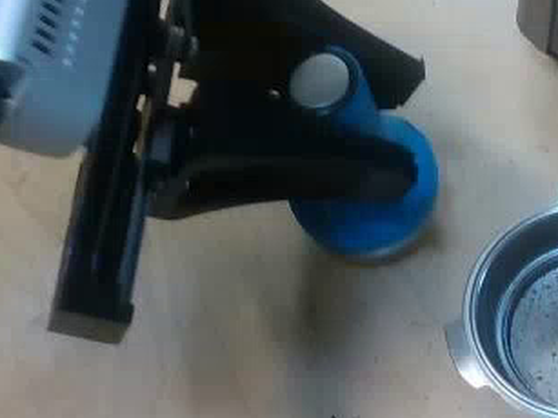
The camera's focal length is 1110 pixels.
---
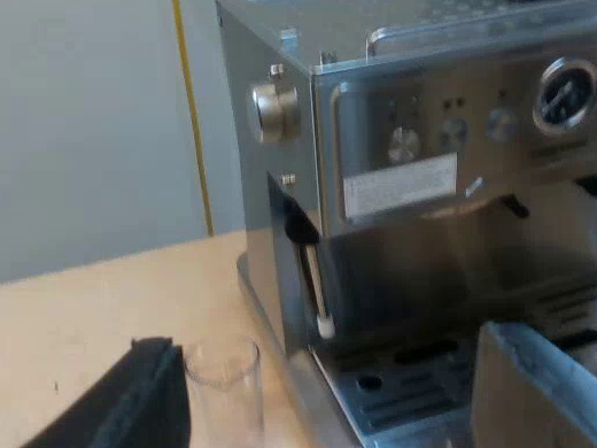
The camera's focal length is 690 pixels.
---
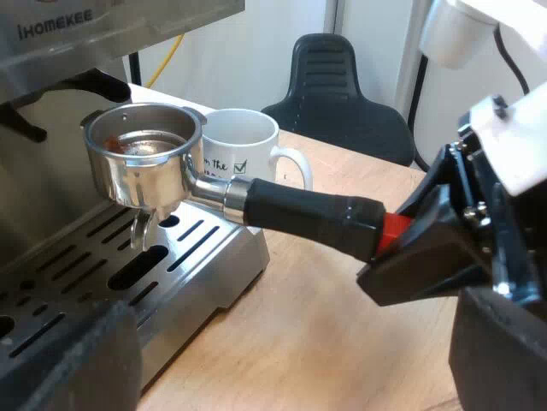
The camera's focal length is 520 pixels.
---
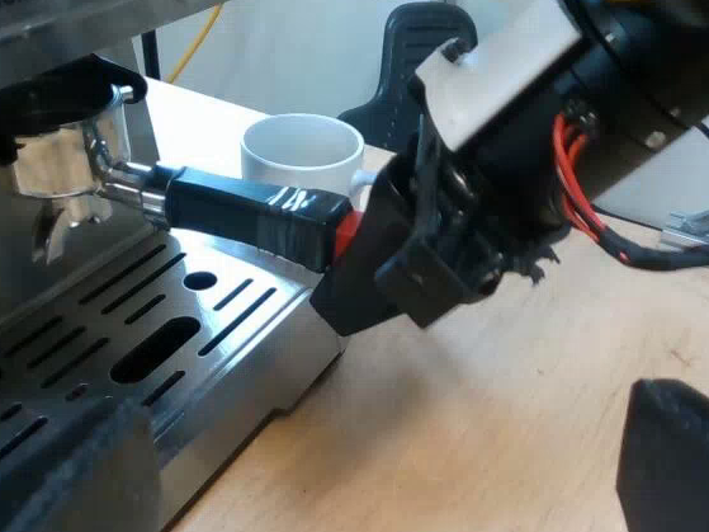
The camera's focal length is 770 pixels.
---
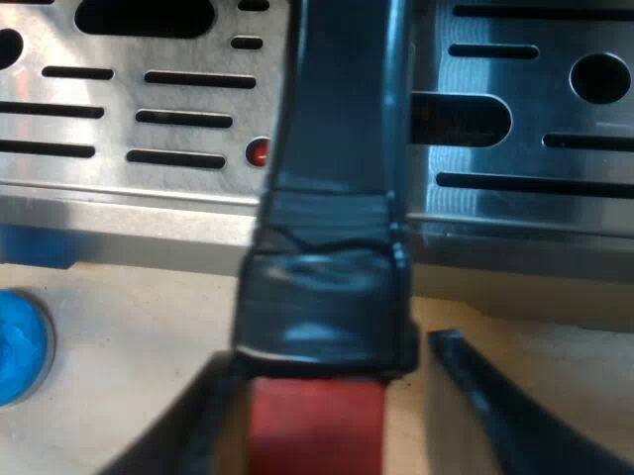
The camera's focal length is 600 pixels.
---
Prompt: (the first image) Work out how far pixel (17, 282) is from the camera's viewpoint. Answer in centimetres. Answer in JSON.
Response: {"result_cm": 41.9}

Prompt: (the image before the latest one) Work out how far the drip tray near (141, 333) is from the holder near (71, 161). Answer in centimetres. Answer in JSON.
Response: {"result_cm": 11.5}

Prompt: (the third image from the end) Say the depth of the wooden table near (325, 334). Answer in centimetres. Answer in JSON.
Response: {"result_cm": 41.8}

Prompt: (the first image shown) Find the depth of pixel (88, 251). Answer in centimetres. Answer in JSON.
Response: {"result_cm": 28.1}

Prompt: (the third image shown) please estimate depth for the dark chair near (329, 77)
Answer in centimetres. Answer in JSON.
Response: {"result_cm": 119.9}

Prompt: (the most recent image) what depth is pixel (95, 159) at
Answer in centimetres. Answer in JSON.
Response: {"result_cm": 21.9}

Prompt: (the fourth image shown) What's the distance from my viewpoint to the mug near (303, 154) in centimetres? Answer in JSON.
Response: {"result_cm": 54.4}

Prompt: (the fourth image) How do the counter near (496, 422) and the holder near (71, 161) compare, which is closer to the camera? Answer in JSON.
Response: {"result": "holder"}

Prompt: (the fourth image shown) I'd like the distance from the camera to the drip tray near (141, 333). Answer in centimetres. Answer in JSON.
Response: {"result_cm": 39.6}

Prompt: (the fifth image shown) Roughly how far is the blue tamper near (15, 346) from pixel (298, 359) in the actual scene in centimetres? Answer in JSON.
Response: {"result_cm": 19.6}

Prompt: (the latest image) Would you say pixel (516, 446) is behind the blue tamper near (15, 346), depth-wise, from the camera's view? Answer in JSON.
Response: {"result": false}

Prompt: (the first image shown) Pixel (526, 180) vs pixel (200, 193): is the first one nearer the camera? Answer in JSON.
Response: {"result": false}

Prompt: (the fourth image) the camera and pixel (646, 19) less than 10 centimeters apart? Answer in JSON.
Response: {"result": false}

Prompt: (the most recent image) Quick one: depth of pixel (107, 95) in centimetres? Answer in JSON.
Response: {"result_cm": 22.5}

